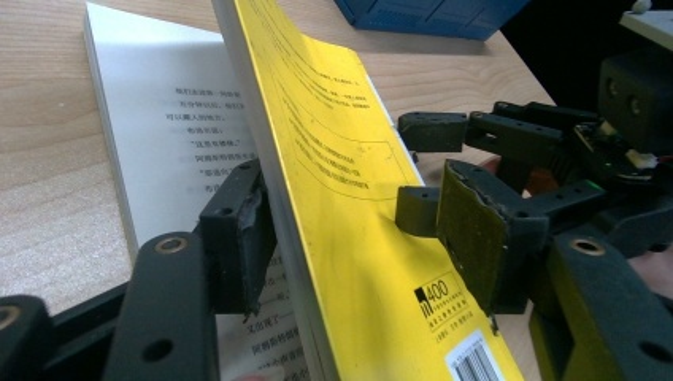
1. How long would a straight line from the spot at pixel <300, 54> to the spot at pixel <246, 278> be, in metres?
Approximately 0.125 m
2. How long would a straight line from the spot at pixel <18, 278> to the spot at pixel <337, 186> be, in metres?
Approximately 0.108 m
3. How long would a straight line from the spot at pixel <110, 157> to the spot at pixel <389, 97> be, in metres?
Approximately 0.180 m
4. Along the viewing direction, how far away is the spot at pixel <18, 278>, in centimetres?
Approximately 9.7 cm
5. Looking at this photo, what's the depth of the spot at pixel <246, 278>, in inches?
Approximately 3.2 in
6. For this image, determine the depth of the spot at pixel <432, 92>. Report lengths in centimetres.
Approximately 28.8 cm
